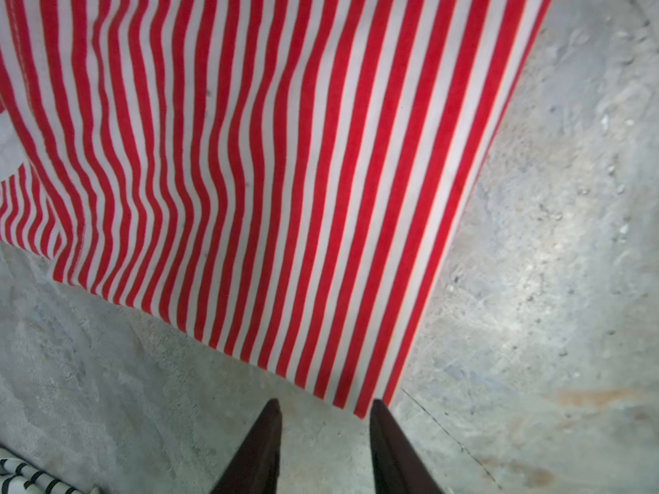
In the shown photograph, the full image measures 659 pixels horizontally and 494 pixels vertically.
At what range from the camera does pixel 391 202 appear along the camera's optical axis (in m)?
0.11

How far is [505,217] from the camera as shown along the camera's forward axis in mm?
103

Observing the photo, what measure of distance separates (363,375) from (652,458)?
11.3 cm

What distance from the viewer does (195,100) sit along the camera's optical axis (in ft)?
0.41

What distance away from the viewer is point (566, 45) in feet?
0.29

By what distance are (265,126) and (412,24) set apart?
0.211 ft

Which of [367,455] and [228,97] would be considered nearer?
[228,97]

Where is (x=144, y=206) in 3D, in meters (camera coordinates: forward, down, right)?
(0.146, -0.020, -0.098)

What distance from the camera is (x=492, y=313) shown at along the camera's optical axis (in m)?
0.11

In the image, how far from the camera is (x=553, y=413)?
11.3 cm

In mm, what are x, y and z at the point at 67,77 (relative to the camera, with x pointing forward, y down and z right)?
(140, -81, -134)

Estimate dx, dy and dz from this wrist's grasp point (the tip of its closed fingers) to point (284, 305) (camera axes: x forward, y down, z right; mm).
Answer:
(40, -24, -21)

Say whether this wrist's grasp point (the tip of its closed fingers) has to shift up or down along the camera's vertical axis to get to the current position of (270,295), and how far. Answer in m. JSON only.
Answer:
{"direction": "up", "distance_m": 0.029}

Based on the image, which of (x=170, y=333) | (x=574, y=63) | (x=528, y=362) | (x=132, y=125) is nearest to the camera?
(x=574, y=63)

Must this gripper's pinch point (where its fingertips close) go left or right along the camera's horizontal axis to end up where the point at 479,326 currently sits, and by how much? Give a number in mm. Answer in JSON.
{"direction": "right", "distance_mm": 62}

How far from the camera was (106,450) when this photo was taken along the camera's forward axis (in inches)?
8.15

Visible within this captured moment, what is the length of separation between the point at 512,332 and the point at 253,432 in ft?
0.33

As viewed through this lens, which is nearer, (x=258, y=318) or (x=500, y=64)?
(x=500, y=64)

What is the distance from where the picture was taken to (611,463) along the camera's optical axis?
111 millimetres

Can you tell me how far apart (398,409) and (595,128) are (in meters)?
0.13

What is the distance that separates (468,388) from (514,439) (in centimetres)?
2.8

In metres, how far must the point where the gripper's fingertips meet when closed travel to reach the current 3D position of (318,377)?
0.05

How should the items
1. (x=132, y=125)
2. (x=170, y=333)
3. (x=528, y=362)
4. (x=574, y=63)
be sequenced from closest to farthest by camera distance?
(x=574, y=63)
(x=528, y=362)
(x=132, y=125)
(x=170, y=333)

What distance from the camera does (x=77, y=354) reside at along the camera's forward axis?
0.631ft

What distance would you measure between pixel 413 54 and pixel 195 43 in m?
0.09

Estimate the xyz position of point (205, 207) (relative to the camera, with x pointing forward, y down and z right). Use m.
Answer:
(0.135, -0.018, -0.061)

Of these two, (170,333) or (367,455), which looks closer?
(367,455)
